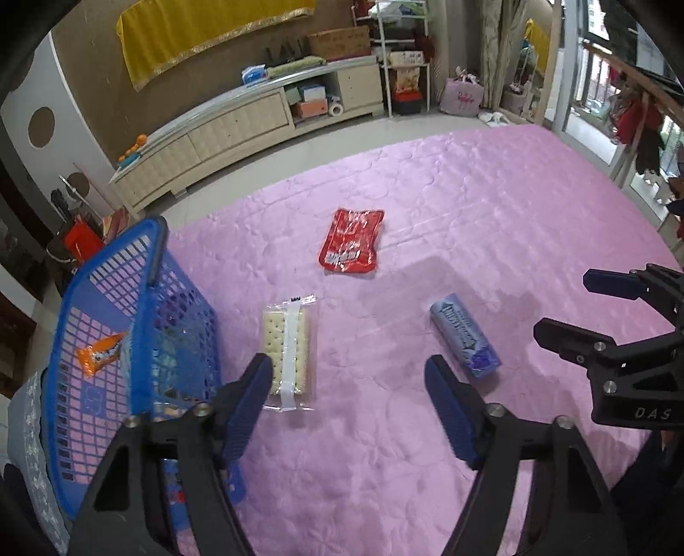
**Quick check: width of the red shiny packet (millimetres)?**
48

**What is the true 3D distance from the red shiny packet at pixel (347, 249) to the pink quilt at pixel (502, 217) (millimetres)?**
169

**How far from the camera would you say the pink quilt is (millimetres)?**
235

